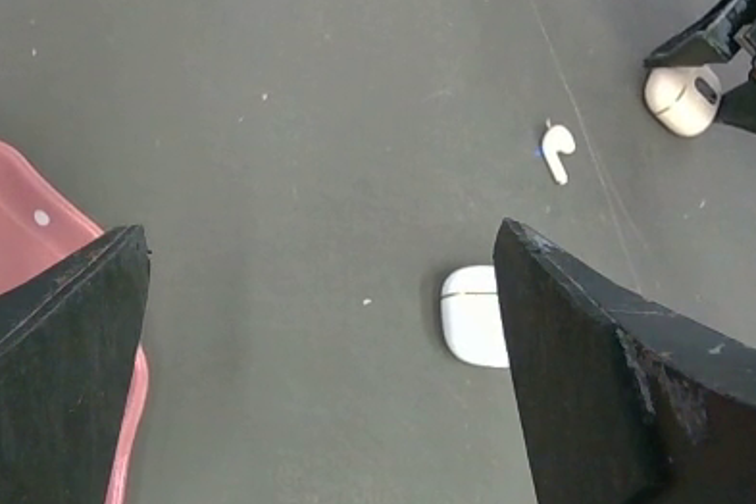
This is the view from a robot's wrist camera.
how far do the fingers have to go forward to get to the white earbud seen at (558, 145) about 187 mm
In this picture, the white earbud seen at (558, 145) is left of the gripper or right? right
